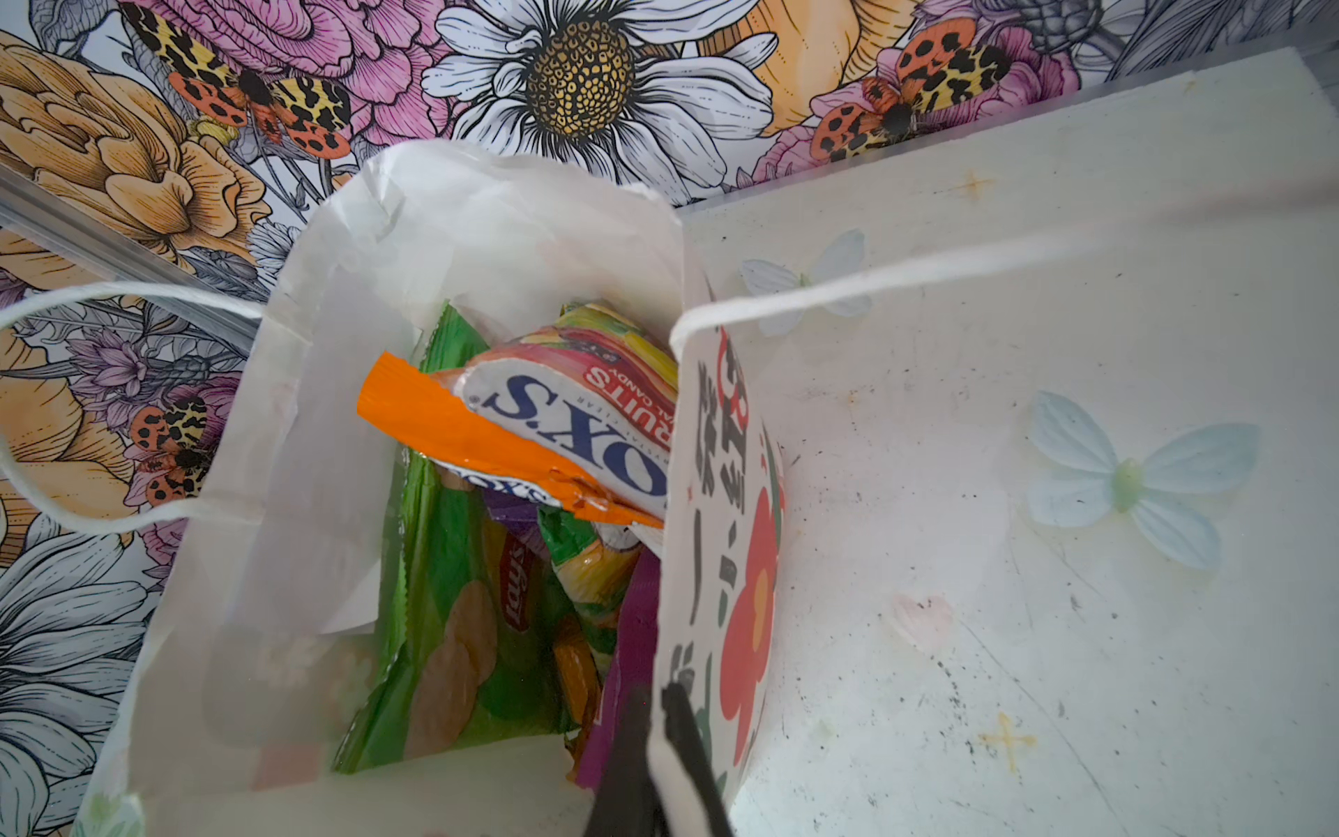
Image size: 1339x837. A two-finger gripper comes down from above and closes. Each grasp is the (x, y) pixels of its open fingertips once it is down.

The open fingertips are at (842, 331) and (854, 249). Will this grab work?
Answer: Yes

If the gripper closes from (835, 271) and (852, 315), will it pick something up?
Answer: Yes

